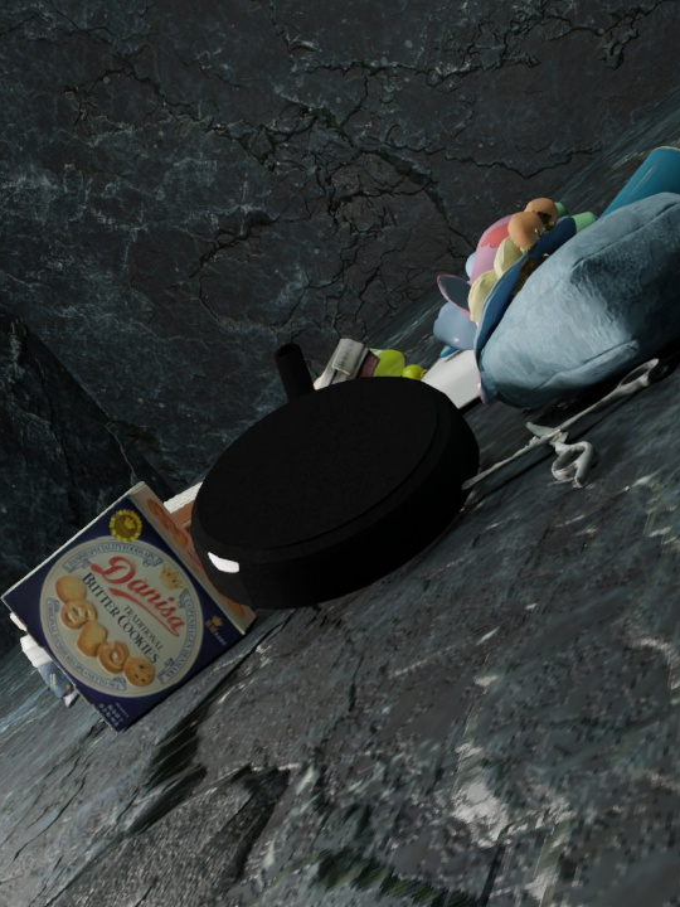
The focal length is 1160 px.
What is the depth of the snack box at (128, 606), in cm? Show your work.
Edges: (52, 664), (194, 546)
Physical size ≈ 14.6 cm
Size in pixels = √((194 - 52)² + (664 - 546)²) = 185 px
Distance from the camera = focal length × physical size / size in pixels = 1160 × 14.6 / 185 = 91.5 cm
